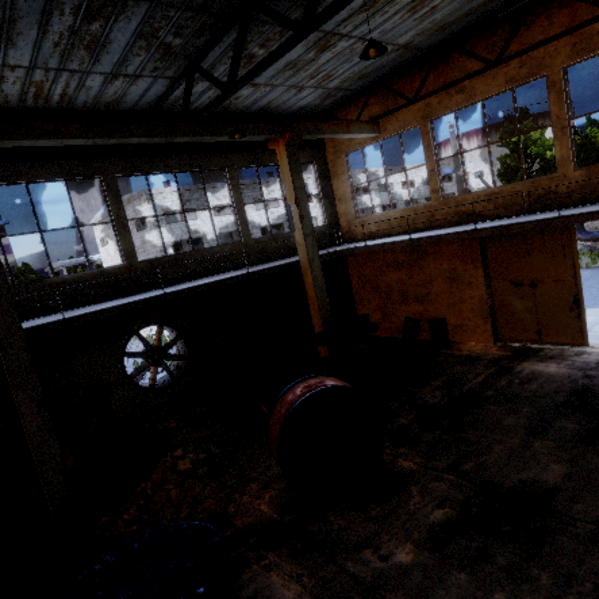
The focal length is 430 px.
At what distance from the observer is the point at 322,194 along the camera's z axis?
17.8m

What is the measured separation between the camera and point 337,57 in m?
12.5

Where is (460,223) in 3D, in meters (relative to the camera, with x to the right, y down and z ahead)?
(5.31, -2.51, 13.92)

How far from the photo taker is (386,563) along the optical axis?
20.2 feet

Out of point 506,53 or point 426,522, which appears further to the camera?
point 506,53

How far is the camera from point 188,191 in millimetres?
38176

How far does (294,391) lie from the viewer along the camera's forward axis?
812cm

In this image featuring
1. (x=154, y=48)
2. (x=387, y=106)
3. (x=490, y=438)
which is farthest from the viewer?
(x=387, y=106)

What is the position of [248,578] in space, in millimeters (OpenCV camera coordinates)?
(-749, 4140, 6536)

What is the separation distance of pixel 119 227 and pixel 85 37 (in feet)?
17.3

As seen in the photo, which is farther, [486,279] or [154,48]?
[486,279]

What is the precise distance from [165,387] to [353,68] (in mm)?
11687

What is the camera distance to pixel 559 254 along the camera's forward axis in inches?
474

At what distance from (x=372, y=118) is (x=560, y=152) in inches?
265

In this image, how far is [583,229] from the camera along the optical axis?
30.0 metres

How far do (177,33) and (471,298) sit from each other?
37.0 feet

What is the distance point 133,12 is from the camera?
28.0 feet

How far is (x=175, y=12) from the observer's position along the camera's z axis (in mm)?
8798

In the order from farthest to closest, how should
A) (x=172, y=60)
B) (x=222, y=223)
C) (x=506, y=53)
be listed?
(x=222, y=223), (x=506, y=53), (x=172, y=60)

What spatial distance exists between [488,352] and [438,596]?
933 centimetres

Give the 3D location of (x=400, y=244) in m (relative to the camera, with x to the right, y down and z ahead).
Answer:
(3.13, -1.71, 13.06)

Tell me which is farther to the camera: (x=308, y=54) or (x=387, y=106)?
(x=387, y=106)

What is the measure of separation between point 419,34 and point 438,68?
1470mm
